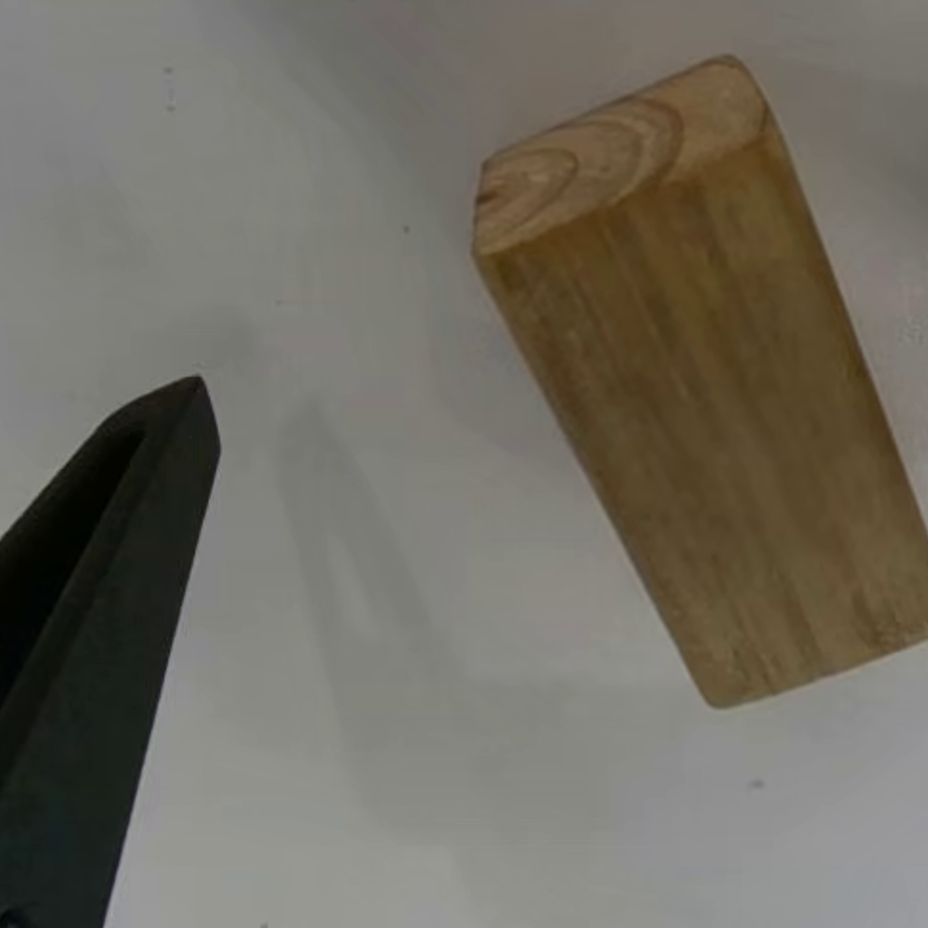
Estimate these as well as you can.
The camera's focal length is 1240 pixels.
Could you tell me the width of the chunky light-wood block at <643, 245>?
=> 2.8 centimeters
What distance separates the chunky light-wood block at <643, 245> from the camera?
=> 10.8 centimeters
Estimate the physical length of the chunky light-wood block at <643, 245> from the picture.
=> 6.4 centimeters
